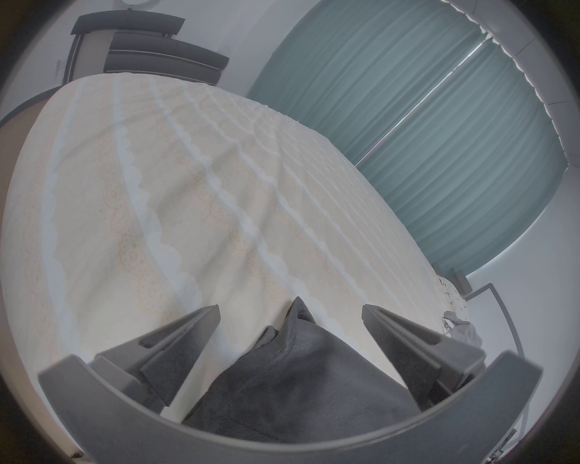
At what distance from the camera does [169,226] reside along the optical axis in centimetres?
9.7

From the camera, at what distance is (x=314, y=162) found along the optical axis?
40.9cm

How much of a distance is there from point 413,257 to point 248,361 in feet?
2.636

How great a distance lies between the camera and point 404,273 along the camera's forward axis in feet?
1.198

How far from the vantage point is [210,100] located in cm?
26.4

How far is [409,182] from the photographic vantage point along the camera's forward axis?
1.180 meters

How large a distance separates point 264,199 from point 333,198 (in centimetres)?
19.3

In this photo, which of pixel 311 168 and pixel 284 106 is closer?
pixel 311 168

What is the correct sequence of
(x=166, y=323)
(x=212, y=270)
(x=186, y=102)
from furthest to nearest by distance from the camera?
(x=186, y=102) > (x=212, y=270) > (x=166, y=323)

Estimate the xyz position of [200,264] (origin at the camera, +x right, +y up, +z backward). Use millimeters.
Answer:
(-61, -22, -98)

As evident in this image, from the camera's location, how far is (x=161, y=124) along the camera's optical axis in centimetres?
14.0

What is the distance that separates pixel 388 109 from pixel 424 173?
64.9 cm

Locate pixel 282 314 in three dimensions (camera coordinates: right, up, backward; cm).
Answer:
(-0.6, -6.5, -11.4)

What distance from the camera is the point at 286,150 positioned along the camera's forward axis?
32.6cm

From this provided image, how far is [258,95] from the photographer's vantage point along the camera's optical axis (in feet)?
5.011

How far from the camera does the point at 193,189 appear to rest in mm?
126

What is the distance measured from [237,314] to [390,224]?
71.5 cm

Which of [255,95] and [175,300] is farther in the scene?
[255,95]

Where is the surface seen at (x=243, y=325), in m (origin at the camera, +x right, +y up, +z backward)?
(-0.031, -0.062, -0.093)

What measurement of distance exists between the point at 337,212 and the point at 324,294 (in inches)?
7.27

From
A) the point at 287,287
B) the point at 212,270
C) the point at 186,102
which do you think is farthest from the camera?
the point at 186,102

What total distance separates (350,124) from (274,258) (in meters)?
1.616

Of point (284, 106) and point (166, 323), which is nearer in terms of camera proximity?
point (166, 323)
